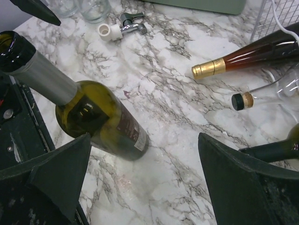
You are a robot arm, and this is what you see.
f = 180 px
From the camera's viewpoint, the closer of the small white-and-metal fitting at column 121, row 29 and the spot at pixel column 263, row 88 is the spot at pixel column 263, row 88.
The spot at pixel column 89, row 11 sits 22.0 inches from the camera.
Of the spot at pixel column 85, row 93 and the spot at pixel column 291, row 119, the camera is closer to the spot at pixel column 85, row 93.
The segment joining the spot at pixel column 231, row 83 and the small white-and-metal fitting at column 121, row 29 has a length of 12.4 inches.
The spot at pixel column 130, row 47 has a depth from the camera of 19.2 inches.
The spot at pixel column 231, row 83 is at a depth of 15.2 inches.
